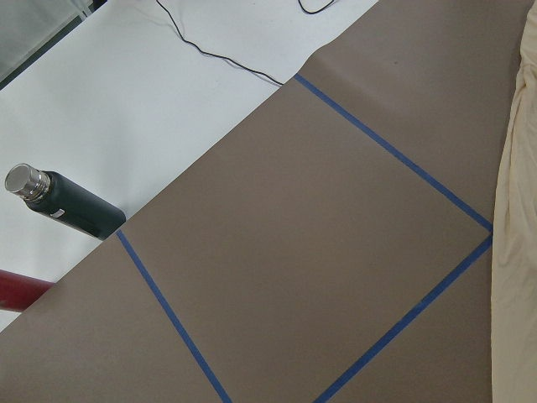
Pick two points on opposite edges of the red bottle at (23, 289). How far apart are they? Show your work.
True span ≈ 5.9 cm
Endpoints: (18, 312), (26, 277)
Span in the image = √((26 - 18)² + (312 - 277)²) = 36 px
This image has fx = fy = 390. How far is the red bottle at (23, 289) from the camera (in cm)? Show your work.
Distance from the camera = focal length × true span / span in the image = 390 × 5.9 / 36 = 63.9 cm
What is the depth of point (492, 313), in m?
0.465
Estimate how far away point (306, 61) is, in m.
0.678
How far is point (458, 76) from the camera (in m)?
0.595
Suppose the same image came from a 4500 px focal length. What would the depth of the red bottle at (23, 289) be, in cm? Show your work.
Distance from the camera = focal length × true span / span in the image = 4500 × 5.9 / 36 = 737.5 cm
